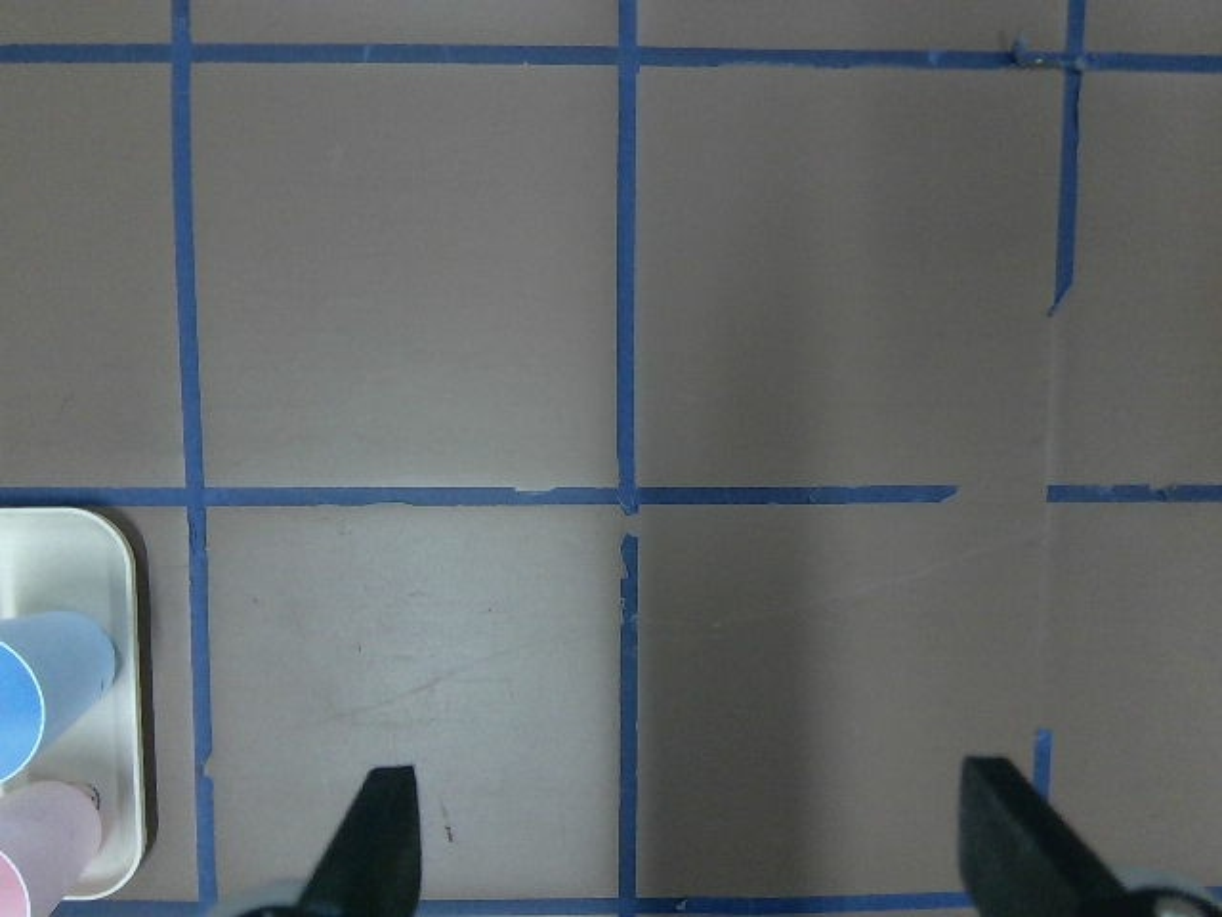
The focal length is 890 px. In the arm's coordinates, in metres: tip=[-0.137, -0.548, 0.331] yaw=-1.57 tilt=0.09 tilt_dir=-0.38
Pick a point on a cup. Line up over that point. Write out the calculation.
Cup: pixel (58, 658)
Where the gripper would land: (624, 546)
Offset right in the image: about -0.284 m
Offset up in the image: about -0.043 m
Image right, in the arm's axes = (cos(yaw), sin(yaw)) = (cos(-1.57), sin(-1.57)) = (0.001, -1.000)
Image up, in the arm's axes = (-sin(yaw), cos(yaw)) = (1.000, 0.001)
Move = offset right * image right + offset up * image up = -0.284 * (0.001, -1.000) + (-0.043) * (1.000, 0.001) = (-0.043, 0.284) m
Target = tip + move = (-0.137, -0.548) + (-0.043, 0.284) = (-0.180, -0.264) m
Distance to move = sqrt((-0.043)^2 + 0.284^2) = 0.287 m
Already lined up (within 0.02 m)? 0.287 >= 0.02, so no
